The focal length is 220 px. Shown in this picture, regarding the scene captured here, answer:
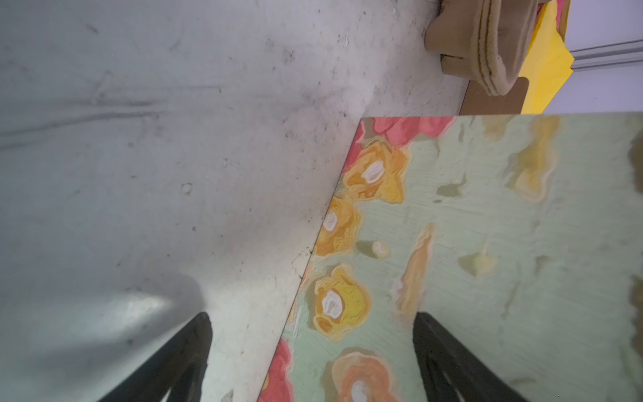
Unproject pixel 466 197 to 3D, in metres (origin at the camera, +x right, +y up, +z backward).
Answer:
(0.069, 0.000, -0.103)

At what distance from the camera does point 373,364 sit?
0.106m

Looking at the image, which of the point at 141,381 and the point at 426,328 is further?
the point at 426,328

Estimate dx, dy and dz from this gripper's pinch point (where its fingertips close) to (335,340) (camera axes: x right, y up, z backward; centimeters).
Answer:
(1.1, -2.0, -2.6)

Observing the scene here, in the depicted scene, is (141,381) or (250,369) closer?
(141,381)

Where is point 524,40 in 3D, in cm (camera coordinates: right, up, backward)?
(17.9, 12.6, -19.3)

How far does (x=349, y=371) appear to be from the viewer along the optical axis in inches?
4.40

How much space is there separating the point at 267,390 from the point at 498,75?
0.829 ft

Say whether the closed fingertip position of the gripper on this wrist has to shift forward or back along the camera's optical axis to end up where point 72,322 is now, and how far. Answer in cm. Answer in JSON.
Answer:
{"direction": "back", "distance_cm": 1.9}

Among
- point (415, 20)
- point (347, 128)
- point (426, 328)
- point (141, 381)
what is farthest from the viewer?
point (415, 20)

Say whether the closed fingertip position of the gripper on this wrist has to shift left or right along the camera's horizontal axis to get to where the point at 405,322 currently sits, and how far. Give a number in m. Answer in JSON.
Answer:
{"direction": "right", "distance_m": 0.042}

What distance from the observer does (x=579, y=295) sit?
2.97 inches

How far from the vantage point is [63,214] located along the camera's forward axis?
6.8cm

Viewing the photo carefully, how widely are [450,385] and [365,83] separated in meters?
0.149

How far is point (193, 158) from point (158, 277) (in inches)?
1.82

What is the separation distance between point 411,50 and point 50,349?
0.797 ft

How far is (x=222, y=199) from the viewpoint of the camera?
0.100 m

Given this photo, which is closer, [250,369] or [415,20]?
[250,369]

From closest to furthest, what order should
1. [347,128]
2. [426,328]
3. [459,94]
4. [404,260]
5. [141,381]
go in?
[141,381], [426,328], [404,260], [347,128], [459,94]

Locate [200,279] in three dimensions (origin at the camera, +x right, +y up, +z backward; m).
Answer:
(-0.051, -0.034, -0.100)

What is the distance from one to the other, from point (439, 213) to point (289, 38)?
105 mm

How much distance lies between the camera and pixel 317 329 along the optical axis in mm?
129

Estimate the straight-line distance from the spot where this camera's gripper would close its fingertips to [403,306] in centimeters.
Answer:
4.4

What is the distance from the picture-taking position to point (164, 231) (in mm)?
87

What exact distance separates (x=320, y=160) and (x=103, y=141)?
0.094m

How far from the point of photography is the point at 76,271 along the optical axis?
7.3 cm

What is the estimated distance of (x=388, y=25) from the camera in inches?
5.96
